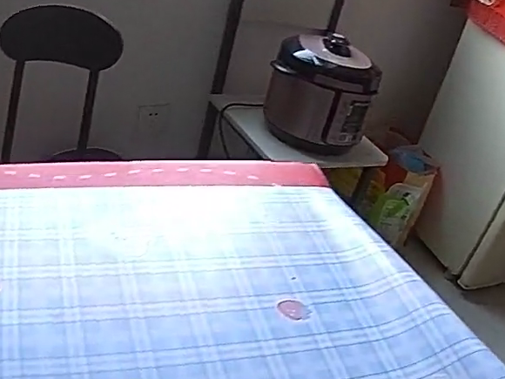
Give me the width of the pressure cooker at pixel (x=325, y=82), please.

10.0 inches

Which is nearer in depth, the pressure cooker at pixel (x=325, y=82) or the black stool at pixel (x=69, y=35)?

the black stool

